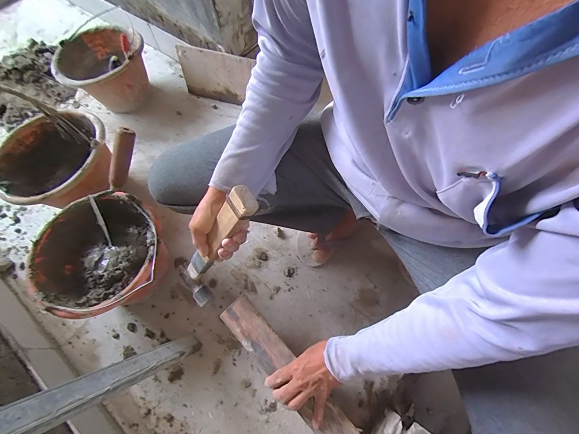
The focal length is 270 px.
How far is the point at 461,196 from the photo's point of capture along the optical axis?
24.5cm

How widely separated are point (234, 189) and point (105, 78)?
0.630 m

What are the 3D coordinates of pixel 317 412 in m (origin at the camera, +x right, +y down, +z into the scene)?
(0.046, 0.329, 0.461)

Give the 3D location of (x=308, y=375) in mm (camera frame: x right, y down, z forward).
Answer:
(31, 254, 441)

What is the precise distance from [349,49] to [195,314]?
1.926 ft

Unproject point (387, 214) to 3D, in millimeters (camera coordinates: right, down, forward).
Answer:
(121, -2, 339)

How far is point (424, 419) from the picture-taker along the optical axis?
53.8 cm

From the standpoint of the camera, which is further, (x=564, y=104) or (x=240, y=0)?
(x=240, y=0)

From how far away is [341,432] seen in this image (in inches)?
18.22

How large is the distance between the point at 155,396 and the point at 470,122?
0.678 meters

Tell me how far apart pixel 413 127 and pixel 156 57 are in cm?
104.5

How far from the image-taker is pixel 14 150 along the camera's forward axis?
60.4cm

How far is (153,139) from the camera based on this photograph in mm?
804

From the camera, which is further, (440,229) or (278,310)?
(278,310)

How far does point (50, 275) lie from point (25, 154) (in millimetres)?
295

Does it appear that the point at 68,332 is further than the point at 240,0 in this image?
No

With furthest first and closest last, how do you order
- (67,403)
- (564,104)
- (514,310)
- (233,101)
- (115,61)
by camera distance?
(233,101) > (115,61) > (67,403) > (514,310) > (564,104)

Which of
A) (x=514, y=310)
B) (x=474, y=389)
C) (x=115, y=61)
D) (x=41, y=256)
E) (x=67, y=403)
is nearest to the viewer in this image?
(x=514, y=310)

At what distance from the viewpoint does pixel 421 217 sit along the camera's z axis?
1.067 feet

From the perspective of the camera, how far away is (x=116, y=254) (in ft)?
1.838

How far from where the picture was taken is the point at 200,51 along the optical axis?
0.780 m

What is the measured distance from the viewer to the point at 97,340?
1.943 ft

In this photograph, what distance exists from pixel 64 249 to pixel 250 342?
41.7 centimetres
